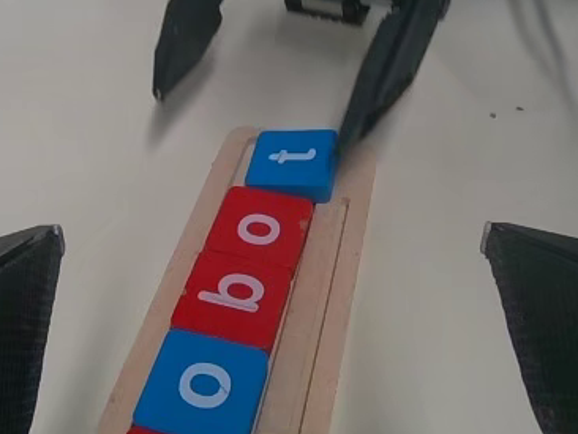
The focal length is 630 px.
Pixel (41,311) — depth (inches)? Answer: It's 3.6 in away.
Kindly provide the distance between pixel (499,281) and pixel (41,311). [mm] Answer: That's roughly 73 mm.
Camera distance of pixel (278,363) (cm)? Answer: Its depth is about 17.0 cm.
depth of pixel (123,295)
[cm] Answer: 19.5 cm from the camera.
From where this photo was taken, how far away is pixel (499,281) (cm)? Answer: Estimated at 10.5 cm.
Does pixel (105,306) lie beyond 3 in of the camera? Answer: Yep
